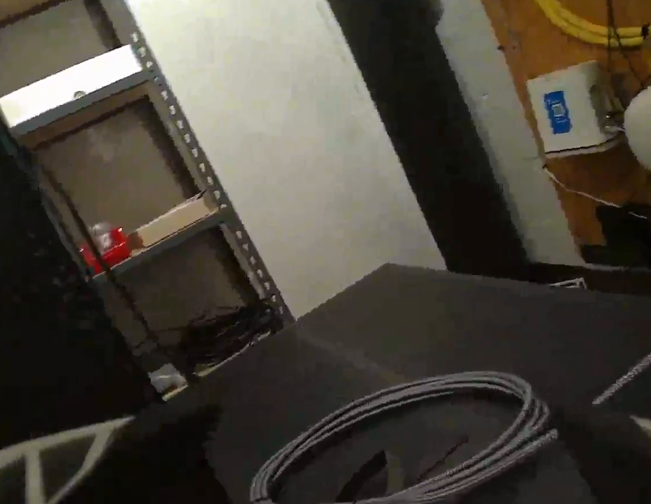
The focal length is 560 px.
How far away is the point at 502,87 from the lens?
1607mm

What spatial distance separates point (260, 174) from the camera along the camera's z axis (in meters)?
1.807

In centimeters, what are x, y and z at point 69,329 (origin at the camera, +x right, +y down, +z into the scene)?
(-18.7, 5.6, 41.0)

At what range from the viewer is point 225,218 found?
4.711 feet

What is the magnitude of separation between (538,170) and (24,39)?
1.520 m

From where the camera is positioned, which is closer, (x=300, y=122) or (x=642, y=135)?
(x=642, y=135)

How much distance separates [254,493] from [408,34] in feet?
5.058

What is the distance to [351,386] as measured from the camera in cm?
49.6

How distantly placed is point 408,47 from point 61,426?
60.07 inches

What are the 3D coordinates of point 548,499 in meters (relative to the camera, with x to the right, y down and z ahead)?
(0.117, 0.132, 0.277)

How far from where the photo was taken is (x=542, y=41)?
1.351m

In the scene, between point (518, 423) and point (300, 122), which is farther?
point (300, 122)

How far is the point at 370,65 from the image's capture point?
5.648 ft

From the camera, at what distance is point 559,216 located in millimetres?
1671

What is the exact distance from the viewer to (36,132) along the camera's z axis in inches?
52.59

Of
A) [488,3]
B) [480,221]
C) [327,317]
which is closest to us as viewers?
[327,317]

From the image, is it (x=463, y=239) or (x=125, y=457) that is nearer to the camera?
(x=125, y=457)

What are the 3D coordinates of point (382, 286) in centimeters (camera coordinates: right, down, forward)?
(7.0, 4.3, 69.6)

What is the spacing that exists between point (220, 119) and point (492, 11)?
2.824 ft

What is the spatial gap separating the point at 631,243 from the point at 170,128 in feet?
4.215

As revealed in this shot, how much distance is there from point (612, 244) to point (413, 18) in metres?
0.891

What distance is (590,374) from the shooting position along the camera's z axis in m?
0.353

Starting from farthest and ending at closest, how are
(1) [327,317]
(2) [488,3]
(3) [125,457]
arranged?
(2) [488,3] → (1) [327,317] → (3) [125,457]
